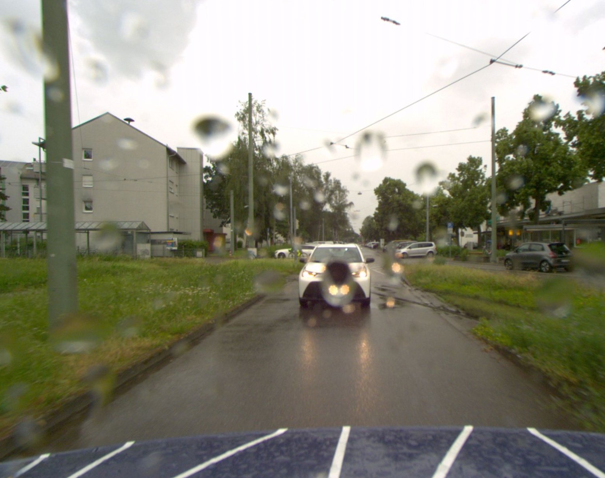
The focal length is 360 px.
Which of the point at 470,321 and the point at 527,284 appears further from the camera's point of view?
the point at 527,284

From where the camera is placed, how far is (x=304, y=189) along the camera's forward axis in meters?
62.9

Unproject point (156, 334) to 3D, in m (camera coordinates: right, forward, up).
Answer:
(-2.19, 5.86, -1.47)

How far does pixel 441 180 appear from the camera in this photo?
47.7 meters

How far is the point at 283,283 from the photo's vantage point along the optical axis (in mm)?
13957

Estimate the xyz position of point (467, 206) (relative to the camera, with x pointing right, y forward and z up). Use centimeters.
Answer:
(1936, 4003, 375)

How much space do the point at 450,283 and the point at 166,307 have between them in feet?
27.1

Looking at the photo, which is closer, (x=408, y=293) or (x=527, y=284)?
(x=527, y=284)

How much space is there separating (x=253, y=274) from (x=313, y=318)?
5.28 metres

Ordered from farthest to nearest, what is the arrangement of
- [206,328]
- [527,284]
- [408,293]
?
1. [408,293]
2. [527,284]
3. [206,328]

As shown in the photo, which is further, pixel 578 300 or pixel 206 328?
pixel 578 300

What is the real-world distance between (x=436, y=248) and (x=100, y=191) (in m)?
34.8

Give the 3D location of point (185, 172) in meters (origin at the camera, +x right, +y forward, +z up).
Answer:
(-13.73, 46.29, 7.96)

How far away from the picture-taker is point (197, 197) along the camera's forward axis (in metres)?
46.4

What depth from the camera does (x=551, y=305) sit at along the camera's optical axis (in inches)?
291

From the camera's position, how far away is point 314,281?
8108 mm

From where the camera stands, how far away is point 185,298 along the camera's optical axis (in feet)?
25.7

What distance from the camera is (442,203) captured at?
4681 centimetres

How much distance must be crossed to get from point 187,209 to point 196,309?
40577 millimetres

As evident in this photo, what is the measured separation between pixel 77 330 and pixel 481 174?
43.8 m

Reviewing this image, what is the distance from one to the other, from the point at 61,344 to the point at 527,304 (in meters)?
8.81

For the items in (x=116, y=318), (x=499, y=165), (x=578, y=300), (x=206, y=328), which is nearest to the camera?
(x=116, y=318)

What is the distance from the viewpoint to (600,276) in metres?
14.4
